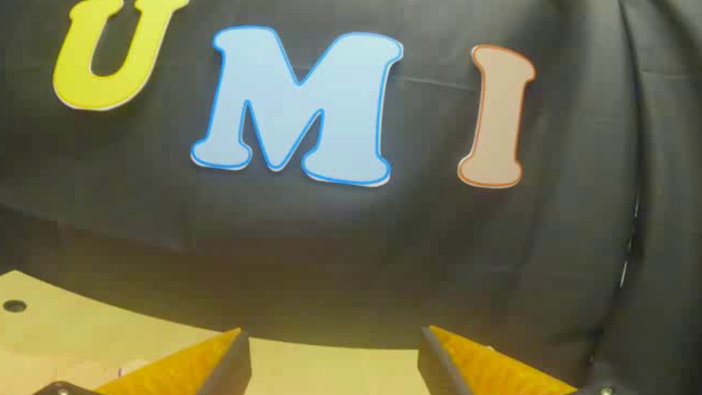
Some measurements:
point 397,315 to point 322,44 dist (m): 0.597
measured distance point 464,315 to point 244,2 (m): 0.843
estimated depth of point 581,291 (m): 0.651
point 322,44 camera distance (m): 0.577
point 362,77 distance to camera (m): 0.582
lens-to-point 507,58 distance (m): 0.599
